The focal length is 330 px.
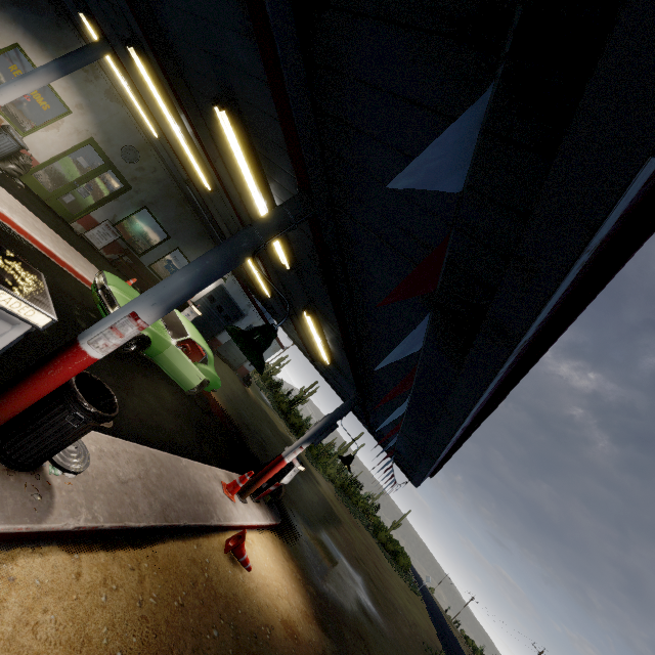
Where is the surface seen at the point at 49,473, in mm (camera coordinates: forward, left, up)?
(3541, 3004, -1577)

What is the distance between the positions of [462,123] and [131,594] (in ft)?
16.9

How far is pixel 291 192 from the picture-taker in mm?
4289

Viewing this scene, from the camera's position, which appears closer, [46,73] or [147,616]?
[147,616]

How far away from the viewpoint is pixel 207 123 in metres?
5.45

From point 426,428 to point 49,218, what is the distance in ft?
41.0

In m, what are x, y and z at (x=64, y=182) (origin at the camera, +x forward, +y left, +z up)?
(11.04, 8.85, 4.88)

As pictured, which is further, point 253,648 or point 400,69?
point 253,648

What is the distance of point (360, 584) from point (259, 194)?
1649 cm

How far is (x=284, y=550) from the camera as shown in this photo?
883 cm

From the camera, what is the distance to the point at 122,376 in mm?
7273

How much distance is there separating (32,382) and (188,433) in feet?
20.5

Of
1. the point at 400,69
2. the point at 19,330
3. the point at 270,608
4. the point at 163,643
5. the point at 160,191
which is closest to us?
the point at 400,69

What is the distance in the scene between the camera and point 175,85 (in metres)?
4.95

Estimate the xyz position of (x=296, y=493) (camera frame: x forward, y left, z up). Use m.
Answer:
(15.35, 1.46, -7.80)

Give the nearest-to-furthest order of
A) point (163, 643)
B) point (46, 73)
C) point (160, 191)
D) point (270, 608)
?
point (163, 643) → point (270, 608) → point (46, 73) → point (160, 191)

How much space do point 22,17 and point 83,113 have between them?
7.24ft

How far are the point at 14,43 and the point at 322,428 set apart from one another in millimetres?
12779

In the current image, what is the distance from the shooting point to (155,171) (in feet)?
40.6

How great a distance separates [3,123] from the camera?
365 inches

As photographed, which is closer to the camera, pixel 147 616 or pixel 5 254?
pixel 5 254

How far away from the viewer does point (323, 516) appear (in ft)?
59.8

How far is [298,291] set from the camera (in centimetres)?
797
